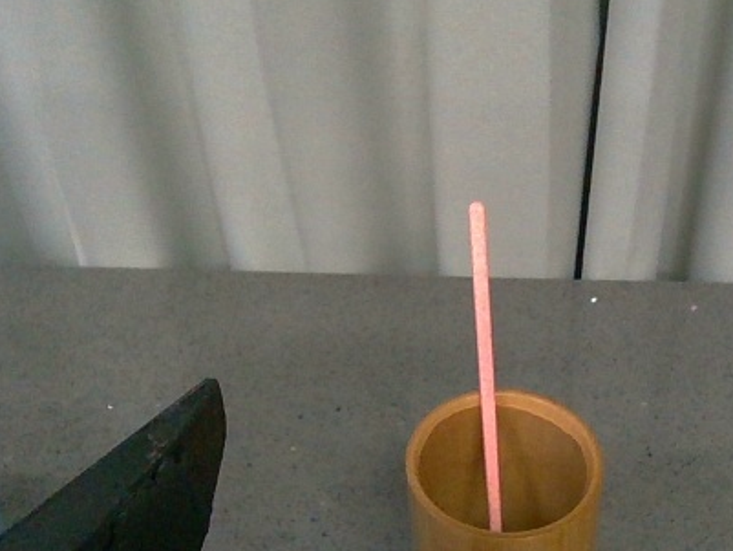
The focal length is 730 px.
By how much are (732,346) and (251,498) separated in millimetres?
369

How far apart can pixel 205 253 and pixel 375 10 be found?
0.988 ft

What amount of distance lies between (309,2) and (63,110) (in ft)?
0.776

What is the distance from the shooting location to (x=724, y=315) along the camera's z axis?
57.3 centimetres

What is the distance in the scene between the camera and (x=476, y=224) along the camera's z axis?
309mm

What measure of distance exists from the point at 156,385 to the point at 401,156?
0.270 metres

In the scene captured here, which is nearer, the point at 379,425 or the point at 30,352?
the point at 379,425

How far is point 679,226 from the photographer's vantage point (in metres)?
0.629

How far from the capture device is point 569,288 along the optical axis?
2.046ft

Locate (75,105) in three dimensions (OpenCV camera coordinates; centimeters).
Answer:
(-23.9, -14.2, 62.6)

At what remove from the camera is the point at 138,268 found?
709 mm

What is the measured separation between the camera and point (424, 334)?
586 mm

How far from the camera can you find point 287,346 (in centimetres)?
58.8

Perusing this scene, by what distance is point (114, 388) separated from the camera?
566mm

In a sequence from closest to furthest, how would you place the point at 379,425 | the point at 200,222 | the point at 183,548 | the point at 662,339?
the point at 183,548 → the point at 379,425 → the point at 662,339 → the point at 200,222

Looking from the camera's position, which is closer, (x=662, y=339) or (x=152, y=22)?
(x=662, y=339)

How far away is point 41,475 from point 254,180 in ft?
0.906

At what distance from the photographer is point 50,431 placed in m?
0.534

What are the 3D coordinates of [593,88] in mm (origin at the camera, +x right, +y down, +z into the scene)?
(180, -149, 558)

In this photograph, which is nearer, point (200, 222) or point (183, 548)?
point (183, 548)

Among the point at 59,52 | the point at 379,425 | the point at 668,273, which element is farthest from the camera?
the point at 668,273

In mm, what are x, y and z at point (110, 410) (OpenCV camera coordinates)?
(-180, 95, 545)

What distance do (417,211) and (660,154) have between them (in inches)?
8.58
